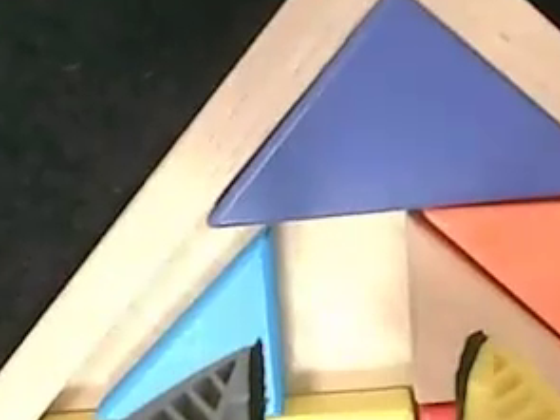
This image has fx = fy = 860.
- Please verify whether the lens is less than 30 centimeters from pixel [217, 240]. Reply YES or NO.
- YES
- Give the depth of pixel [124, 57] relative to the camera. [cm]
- Approximately 14.1 centimeters
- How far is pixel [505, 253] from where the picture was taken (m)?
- Approximately 0.139 meters
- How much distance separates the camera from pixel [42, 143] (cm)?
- Approximately 14.6 centimeters
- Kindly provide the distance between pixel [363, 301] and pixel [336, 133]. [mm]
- Approximately 31 millimeters
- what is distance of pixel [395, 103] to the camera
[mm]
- Approximately 133 millimeters
